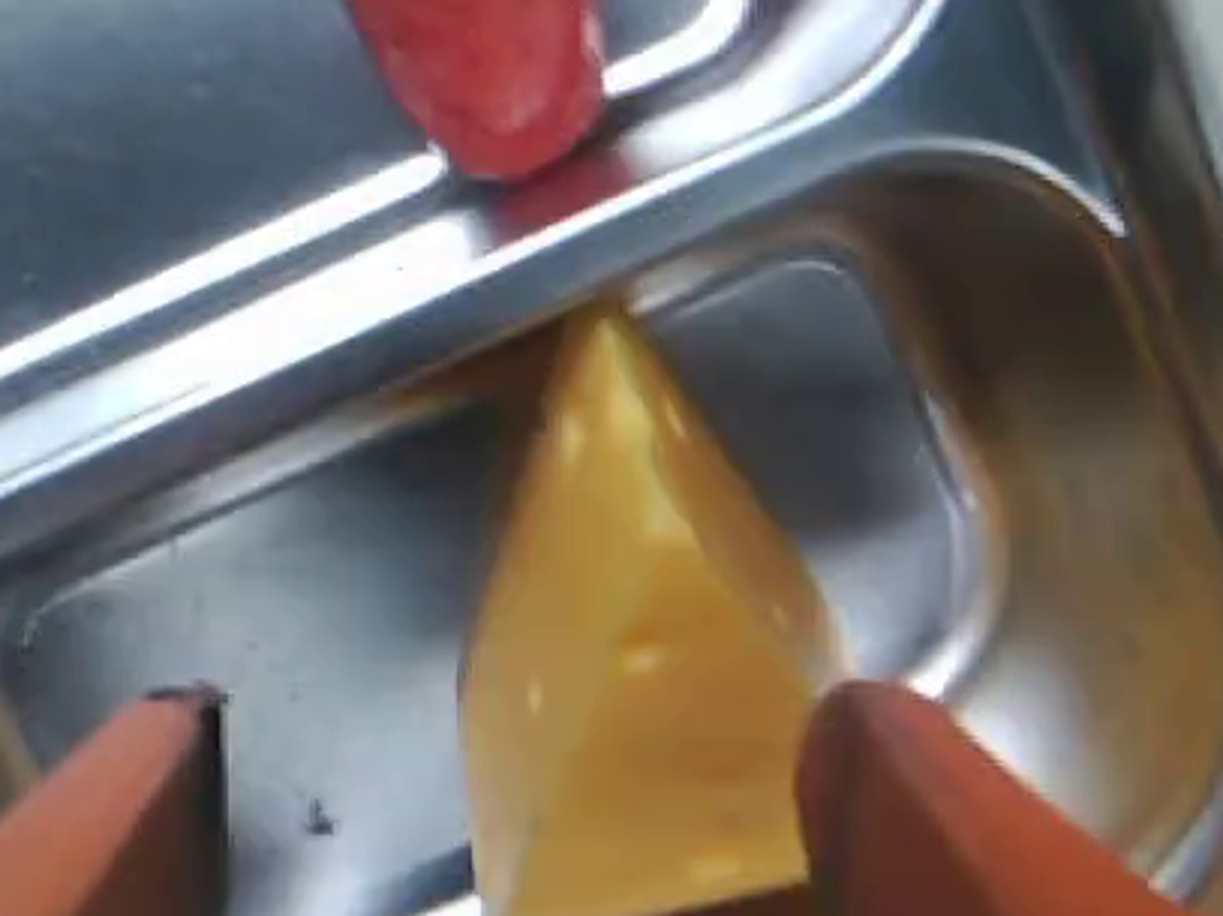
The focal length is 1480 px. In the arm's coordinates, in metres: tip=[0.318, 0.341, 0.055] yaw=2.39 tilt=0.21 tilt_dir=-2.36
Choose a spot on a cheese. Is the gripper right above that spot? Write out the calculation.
Cheese: pixel (635, 647)
Going straight down, the gripper lands at: (531, 704)
Offset right in the image ≈ 0.009 m
Offset up in the image ≈ 0.007 m
Image right, in the arm's axes = (cos(yaw), sin(yaw)) = (cos(2.39), sin(2.39)) = (-0.731, 0.683)
Image up, in the arm's axes = (-sin(yaw), cos(yaw)) = (-0.683, -0.731)
Move = offset right * image right + offset up * image up = 0.009 * (-0.731, 0.683) + 0.007 * (-0.683, -0.731) = (-0.011, 0.001) m
Goal = tip + move = (0.318, 0.341) + (-0.011, 0.001) = (0.307, 0.342) m
Length of the move = sqrt((-0.011)^2 + 0.001^2) = 0.011 m
Lined up (within 0.02 m)? 0.011 < 0.02, so yes
